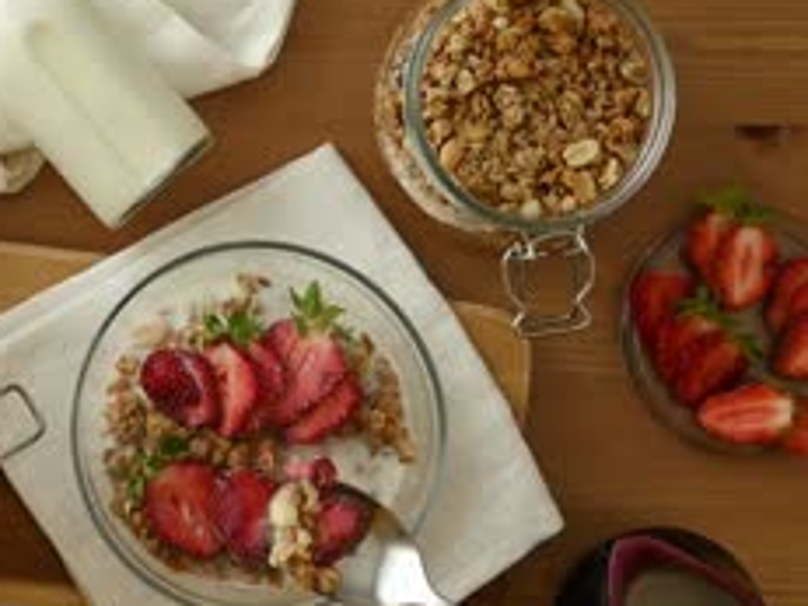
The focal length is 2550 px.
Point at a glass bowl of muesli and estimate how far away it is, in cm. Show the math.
Pixel: (253, 425)
Edges: (131, 569), (376, 285)
Span in pixels = sqrt((376 - 131)^2 + (569 - 285)^2) = 375 px
Actual span: about 15.4 cm
Depth = focal length * actual span / span in pixels = 2550 * 15.4 / 375 = 104.7 cm
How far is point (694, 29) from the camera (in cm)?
106.9
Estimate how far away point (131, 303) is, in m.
1.063
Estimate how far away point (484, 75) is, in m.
1.025
